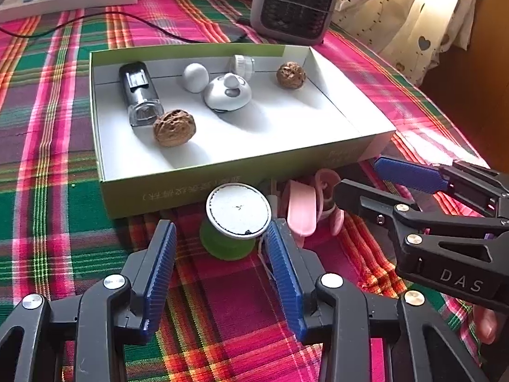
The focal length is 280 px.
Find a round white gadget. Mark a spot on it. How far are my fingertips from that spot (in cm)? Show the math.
Where the fingertips would meet: pixel (220, 228), depth ≈ 13.1 cm
Round white gadget: pixel (238, 210), depth ≈ 14.1 cm
Forward = object depth − fingertip depth = 14.1 − 13.1 = 1.0 cm
Right of the fingertips ≈ 0.9 cm
Down from the fingertips ≈ -0.7 cm
Straight-line distance = √(forward² + right² + down²) = √(1.0² + 0.9² + (-0.7)²) = 1.5 cm
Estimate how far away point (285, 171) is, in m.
0.185
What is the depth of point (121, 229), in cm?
15.4
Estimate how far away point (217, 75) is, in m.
0.277
